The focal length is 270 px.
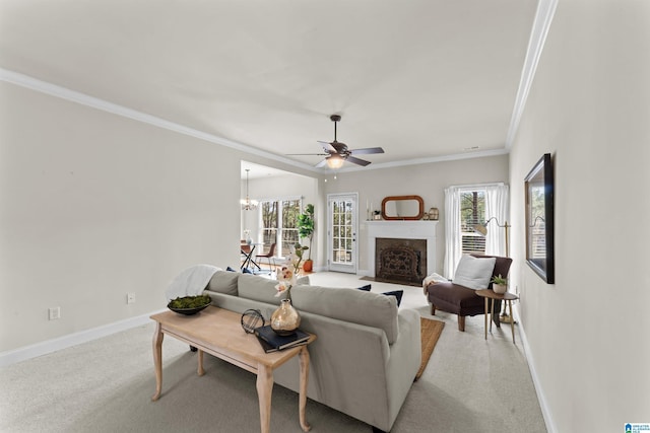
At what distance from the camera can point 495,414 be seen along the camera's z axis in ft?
6.32

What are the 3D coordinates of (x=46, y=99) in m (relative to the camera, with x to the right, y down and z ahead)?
(-2.86, -1.20, 2.82)

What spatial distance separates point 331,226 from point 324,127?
3.60m

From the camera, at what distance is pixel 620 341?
0.88 metres

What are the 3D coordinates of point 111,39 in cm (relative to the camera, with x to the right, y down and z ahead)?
(-164, -137, 211)

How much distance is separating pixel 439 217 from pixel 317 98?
3890mm

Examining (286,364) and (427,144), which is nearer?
(286,364)

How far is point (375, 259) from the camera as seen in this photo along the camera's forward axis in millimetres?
6410

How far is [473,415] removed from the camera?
191 centimetres

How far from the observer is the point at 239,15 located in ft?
6.10

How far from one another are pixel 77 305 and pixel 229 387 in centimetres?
214

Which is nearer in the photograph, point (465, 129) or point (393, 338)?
point (393, 338)

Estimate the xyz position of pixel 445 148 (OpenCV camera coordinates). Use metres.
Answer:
(2.24, -1.27, 5.12)

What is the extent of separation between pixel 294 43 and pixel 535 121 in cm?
210

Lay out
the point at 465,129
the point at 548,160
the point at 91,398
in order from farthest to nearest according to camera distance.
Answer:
1. the point at 465,129
2. the point at 91,398
3. the point at 548,160

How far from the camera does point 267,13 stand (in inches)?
72.3

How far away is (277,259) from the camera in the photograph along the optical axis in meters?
8.37

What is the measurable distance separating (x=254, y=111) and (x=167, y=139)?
1403 millimetres

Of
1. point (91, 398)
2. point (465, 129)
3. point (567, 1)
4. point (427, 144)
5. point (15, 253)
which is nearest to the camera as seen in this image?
point (567, 1)

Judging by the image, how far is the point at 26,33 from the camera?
6.80ft

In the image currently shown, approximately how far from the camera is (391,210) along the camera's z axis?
6.36 metres

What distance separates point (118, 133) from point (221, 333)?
3010 millimetres

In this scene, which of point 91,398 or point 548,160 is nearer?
point 548,160
